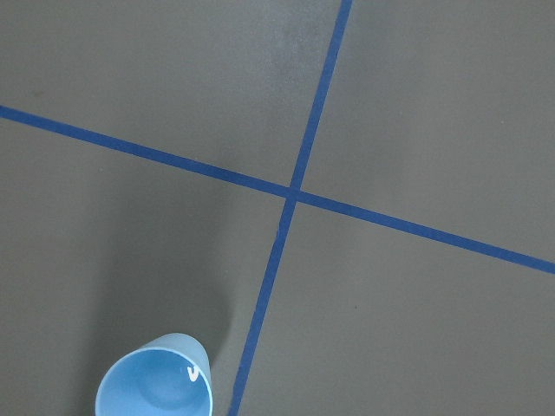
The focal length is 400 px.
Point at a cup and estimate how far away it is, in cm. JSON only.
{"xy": [160, 379], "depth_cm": 34.3}
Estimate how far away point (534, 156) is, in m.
0.40
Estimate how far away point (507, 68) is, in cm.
40.2
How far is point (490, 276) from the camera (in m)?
0.39
